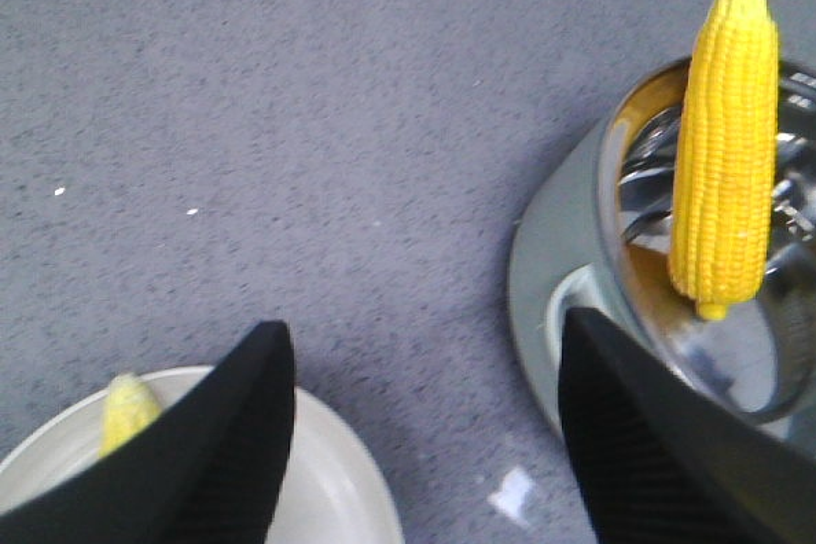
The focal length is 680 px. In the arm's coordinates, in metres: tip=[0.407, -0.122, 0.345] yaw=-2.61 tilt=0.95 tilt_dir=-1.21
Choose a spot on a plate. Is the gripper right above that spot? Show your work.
Plate: at (334, 502)
Going straight down, the gripper lands at: (291, 514)
Error right in the picture ≈ 0.021 m
Error up in the picture ≈ 0.005 m
Picture right, in the arm's axes = (cos(yaw), sin(yaw)) = (cos(-2.61), sin(-2.61)) = (-0.862, -0.507)
Picture up, in the arm's axes = (-sin(yaw), cos(yaw)) = (0.507, -0.862)
Move = error right * picture right + error up * picture up = 0.021 * (-0.862, -0.507) + 0.005 * (0.507, -0.862) = (-0.016, -0.015) m
Goal = tip + move = (0.407, -0.122) + (-0.016, -0.015) = (0.391, -0.137) m
Distance to move = sqrt((-0.016)^2 + (-0.015)^2) = 0.022 m
Lined up (within 0.02 m)? 0.022 >= 0.02, so no
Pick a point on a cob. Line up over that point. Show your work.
Cob: at (724, 169)
Going straight down, the gripper lands at: (291, 514)
Error right in the picture ≈ 0.184 m
Error up in the picture ≈ 0.145 m
Picture right, in the arm's axes = (cos(yaw), sin(yaw)) = (cos(-2.61), sin(-2.61)) = (-0.862, -0.507)
Picture up, in the arm's axes = (-sin(yaw), cos(yaw)) = (0.507, -0.862)
Move = error right * picture right + error up * picture up = 0.184 * (-0.862, -0.507) + 0.145 * (0.507, -0.862) = (-0.085, -0.218) m
Goal = tip + move = (0.407, -0.122) + (-0.085, -0.218) = (0.322, -0.340) m
Distance to move = sqrt((-0.085)^2 + (-0.218)^2) = 0.234 m
Lined up to begin with (within 0.02 m)? 0.234 >= 0.02, so no
